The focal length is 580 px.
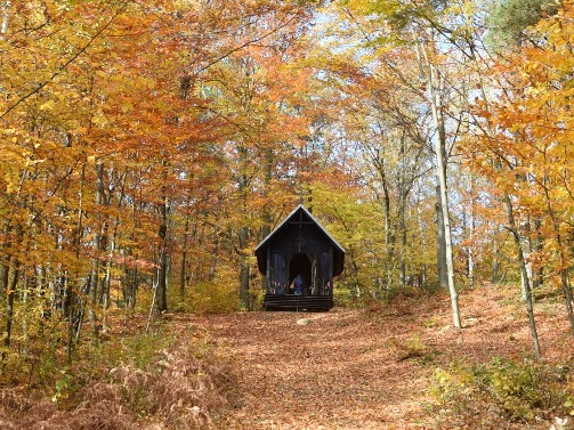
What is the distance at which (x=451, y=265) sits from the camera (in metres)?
15.5

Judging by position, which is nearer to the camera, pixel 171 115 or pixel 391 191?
pixel 171 115

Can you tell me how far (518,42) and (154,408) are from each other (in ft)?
29.4

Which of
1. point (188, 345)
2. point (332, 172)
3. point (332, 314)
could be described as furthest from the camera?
point (332, 172)

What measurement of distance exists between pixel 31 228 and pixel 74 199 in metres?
2.26

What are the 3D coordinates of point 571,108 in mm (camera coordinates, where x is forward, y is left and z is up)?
(7107, -3520, 1310)

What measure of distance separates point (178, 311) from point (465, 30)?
1592 cm

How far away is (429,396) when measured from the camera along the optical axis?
9.40 m

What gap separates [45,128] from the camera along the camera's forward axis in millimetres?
11159

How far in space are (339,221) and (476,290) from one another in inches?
428

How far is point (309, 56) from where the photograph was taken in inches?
636

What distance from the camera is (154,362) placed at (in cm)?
984

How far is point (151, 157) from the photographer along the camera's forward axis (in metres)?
13.2

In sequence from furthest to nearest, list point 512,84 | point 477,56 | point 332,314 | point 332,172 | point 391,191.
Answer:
point 391,191
point 332,172
point 332,314
point 477,56
point 512,84

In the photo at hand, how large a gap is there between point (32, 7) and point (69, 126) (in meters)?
1.82

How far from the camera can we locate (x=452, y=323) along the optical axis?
627 inches

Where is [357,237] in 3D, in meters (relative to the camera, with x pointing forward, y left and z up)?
(29.45, -3.63, -1.18)

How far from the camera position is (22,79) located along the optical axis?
7.82 meters

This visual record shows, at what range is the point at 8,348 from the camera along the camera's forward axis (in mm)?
8431

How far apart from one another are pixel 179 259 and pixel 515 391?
2296cm

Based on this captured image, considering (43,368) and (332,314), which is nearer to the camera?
(43,368)

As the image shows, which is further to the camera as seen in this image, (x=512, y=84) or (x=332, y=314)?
(x=332, y=314)

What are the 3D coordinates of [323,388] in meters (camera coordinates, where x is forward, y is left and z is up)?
(10.76, -0.69, -3.27)
